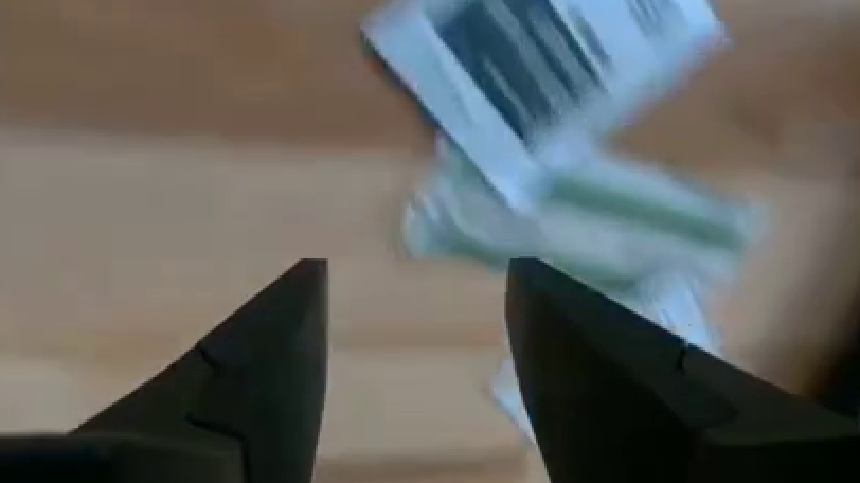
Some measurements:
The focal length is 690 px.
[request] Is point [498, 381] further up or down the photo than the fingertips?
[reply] down
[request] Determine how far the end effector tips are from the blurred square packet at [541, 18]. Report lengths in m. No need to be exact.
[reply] 0.06
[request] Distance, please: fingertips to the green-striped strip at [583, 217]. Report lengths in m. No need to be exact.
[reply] 0.06
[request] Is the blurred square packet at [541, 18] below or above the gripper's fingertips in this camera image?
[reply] above
